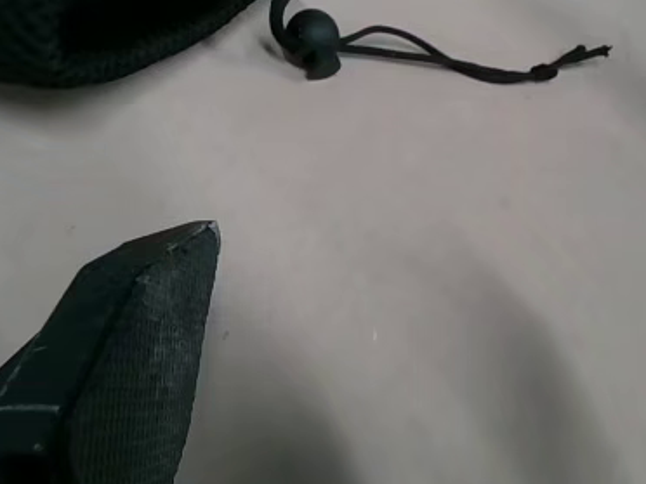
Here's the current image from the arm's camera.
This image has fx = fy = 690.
(1) the depth at the spot at pixel (481, 392)? Round it.
Solution: 13cm
(2) Quick sanity check: the spot at pixel (148, 439) more than 3.5cm out from the camera?
Solution: yes
(3) Between the spot at pixel (148, 439) and the spot at pixel (54, 261), how far is it? Round it.
Solution: 7cm
(4) How far from the camera would you say the spot at pixel (54, 261) is? Round it.
Solution: 14cm
